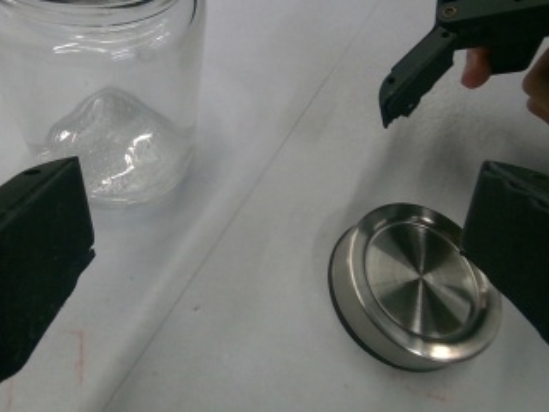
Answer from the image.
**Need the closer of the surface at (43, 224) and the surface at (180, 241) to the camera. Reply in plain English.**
The surface at (43, 224) is in front.

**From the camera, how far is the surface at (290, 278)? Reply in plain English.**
168 mm, roughly.

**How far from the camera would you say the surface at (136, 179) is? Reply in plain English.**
175 mm from the camera.

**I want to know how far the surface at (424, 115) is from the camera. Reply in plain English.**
The camera is 251 mm from the surface at (424, 115).

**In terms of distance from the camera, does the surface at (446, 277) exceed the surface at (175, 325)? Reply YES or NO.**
YES

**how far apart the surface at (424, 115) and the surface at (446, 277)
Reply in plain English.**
126 mm or so.

